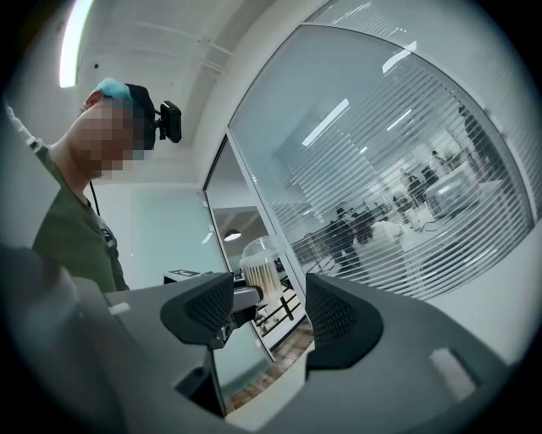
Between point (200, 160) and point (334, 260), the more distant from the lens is point (200, 160).
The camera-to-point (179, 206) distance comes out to 1.29 m.
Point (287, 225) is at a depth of 0.67 m.
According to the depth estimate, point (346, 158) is 0.43 m from the camera.
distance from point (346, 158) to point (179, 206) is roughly 1.62 m
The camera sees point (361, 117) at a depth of 0.36 m.
